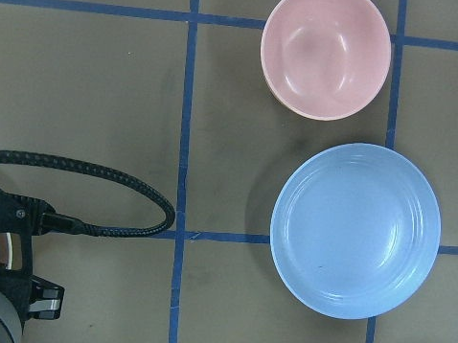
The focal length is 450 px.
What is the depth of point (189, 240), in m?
0.510
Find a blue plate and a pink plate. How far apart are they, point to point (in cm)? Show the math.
Blue plate: at (356, 222), depth ≈ 52.4 cm
Pink plate: at (326, 47), depth ≈ 49.7 cm
Gap across the image ≈ 20.0 cm
Depth gap = 52.4 − 49.7 = 2.7 cm
Total distance = √(gap across the image² + depth gap²) = √(20.0² + 2.7²) = 20.2 cm
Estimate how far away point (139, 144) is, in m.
0.495
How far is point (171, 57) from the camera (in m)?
0.490
